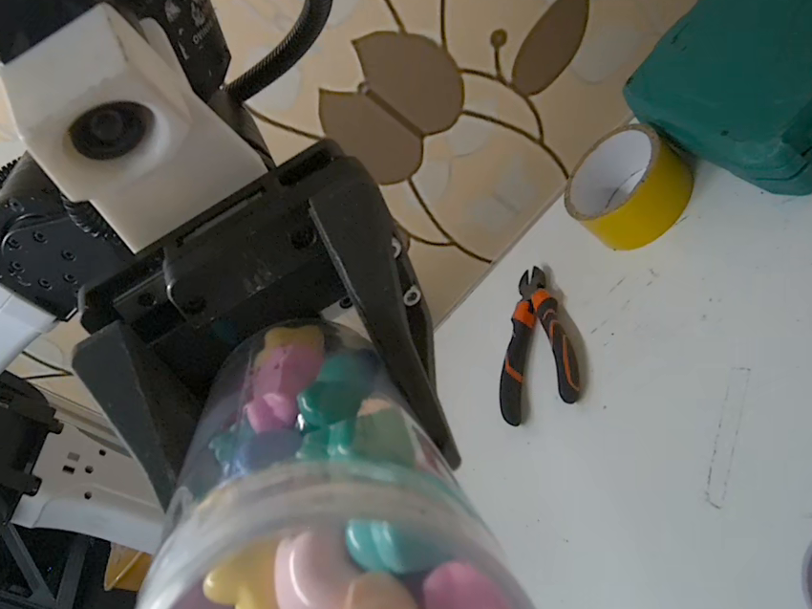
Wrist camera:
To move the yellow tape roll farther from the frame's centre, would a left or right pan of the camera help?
left

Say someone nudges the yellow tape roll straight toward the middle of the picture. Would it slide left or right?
left

